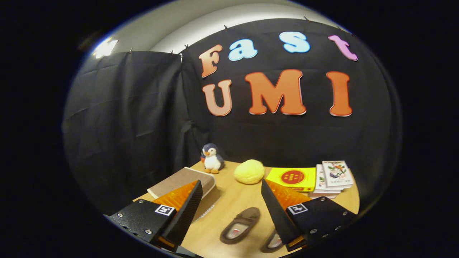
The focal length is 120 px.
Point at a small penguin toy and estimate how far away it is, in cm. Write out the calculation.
Position in the image: (212, 158)
Edge pixels: (203, 160), (221, 156)
Size in pixels = √((221 − 203)² + (160 − 156)²) = 18 px
Actual size ≈ 12.4 cm
Depth = focal length × actual size ÷ size in pixels = 120 × 12.4 ÷ 18 = 82.7 cm
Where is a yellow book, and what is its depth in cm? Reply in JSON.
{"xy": [292, 178], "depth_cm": 50.3}
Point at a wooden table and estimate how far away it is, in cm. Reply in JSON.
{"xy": [230, 198], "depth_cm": 50.1}
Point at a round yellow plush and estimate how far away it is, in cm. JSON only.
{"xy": [249, 171], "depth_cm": 58.1}
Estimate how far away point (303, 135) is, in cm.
63.3
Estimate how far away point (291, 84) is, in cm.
57.5
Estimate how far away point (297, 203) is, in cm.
7.9
